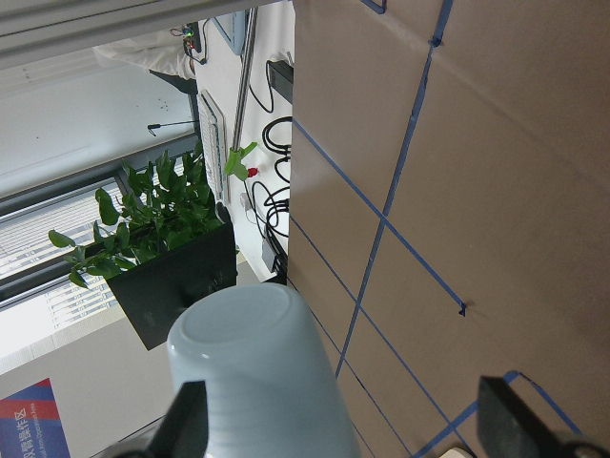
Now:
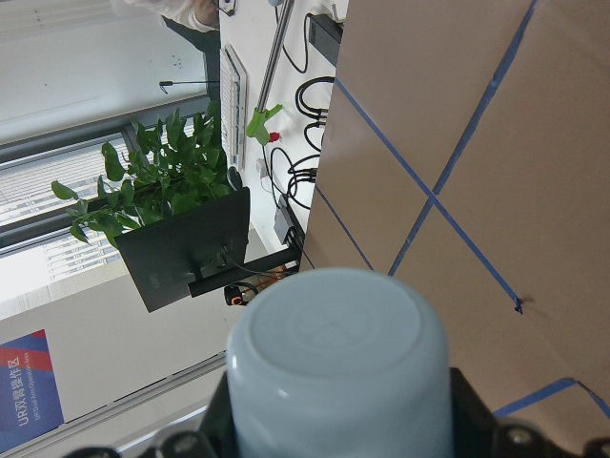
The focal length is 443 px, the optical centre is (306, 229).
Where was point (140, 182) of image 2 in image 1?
[135, 224]
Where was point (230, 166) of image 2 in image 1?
[217, 202]
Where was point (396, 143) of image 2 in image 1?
[348, 173]
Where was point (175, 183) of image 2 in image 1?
[169, 222]
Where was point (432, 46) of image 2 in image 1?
[362, 89]
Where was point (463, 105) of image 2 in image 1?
[393, 138]
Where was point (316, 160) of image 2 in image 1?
[287, 192]
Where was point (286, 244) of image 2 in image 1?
[274, 272]
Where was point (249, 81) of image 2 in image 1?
[225, 122]
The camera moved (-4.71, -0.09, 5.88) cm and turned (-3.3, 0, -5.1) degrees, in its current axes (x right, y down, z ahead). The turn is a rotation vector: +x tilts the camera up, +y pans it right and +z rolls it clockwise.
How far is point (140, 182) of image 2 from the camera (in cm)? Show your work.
Same point in image 1: (135, 224)
Lens distortion: small
With the camera's turn undone = (135, 224) rotated by (3.3, 0, 5.1) degrees = (137, 183)
Disparity in x = 137 - 140 = -3 px, too small to triangulate
Depth by eye ≈ 294.7 cm
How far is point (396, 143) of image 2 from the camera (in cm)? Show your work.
Same point in image 1: (348, 173)
Lens distortion: small
With the camera's turn undone = (348, 173) rotated by (3.3, 0, 5.1) degrees = (354, 151)
Disparity in x = 354 - 396 = -42 px
Pixels from centre = 354 - 306 = 48 px
Depth = (focal length × move right - pixels from centre × move ahead) / disparity = (443 × (-4.71) - 48 × 5.88) / (-42) = (-2086.53 - 282.24) / (-42) = -2368.77 / (-42) = 56.4 cm
